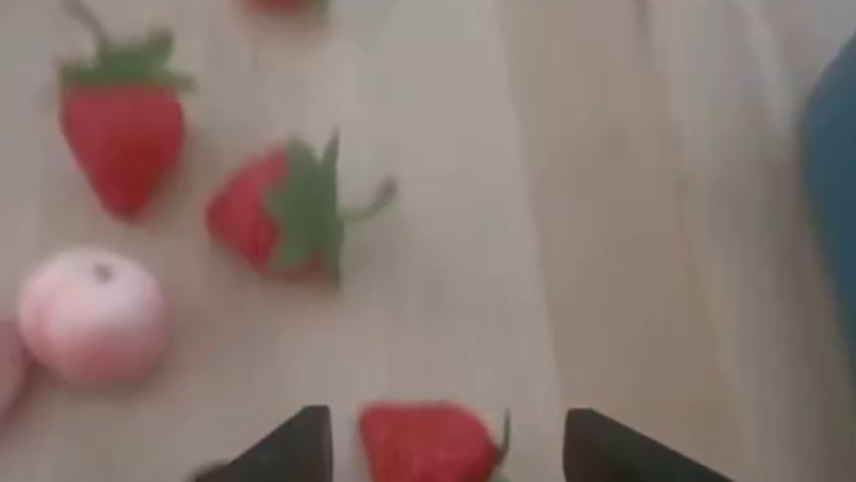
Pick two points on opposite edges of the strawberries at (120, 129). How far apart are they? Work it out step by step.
Actual span ≈ 4.4 cm
Endpoints: (113, 212), (128, 40)
Span in the image = √((128 − 113)² + (212 − 40)²) = 173 px
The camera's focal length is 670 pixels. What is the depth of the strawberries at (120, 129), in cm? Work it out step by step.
Distance = focal length × actual span / span in the image = 670 × 4.4 / 173 = 17.0 cm
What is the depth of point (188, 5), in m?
0.208
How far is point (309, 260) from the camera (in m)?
0.178
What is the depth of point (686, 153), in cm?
21.1
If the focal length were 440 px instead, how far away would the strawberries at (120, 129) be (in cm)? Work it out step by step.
Distance = focal length × actual span / span in the image = 440 × 4.4 / 173 = 11.2 cm
